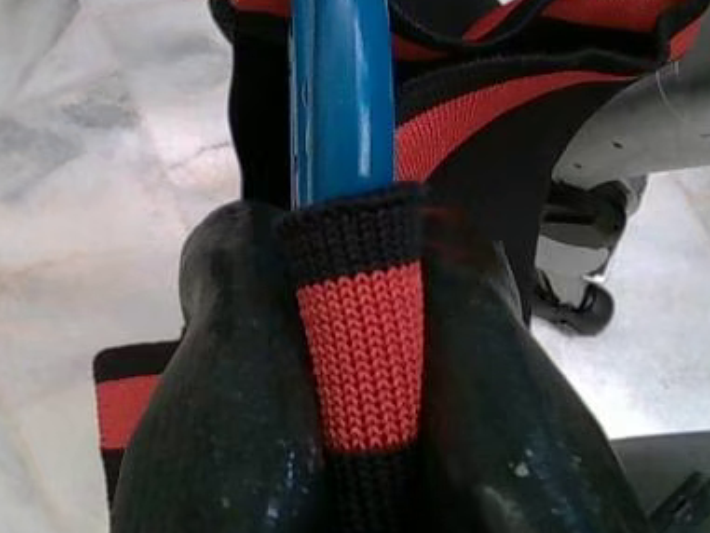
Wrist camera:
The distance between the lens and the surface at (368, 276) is 6 cm.
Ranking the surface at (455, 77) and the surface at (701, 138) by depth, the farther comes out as the surface at (701, 138).
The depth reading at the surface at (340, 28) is 8 cm.
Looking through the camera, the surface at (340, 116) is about 7 cm away.
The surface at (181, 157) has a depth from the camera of 93 cm.
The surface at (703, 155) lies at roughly 38 cm from the camera.
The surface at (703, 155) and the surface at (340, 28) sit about 35 cm from each other.
